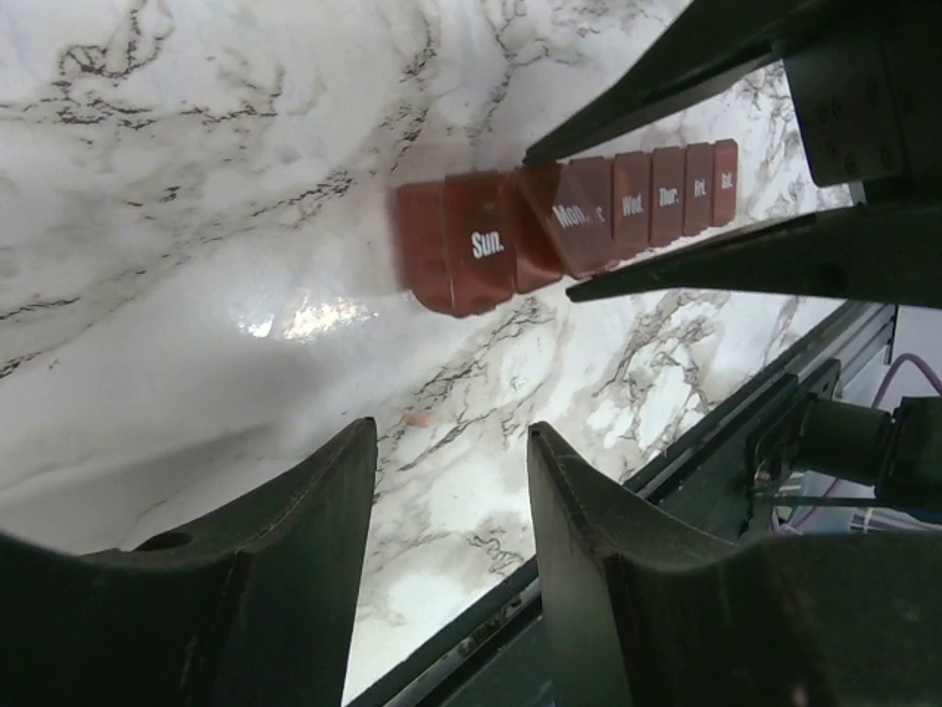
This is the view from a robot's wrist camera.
- gripper lateral delta to the strip seen at (486,243) (cm): right 1.0
- fingers to the strip seen at (486,243) forward along the tool axis (cm): 5.1
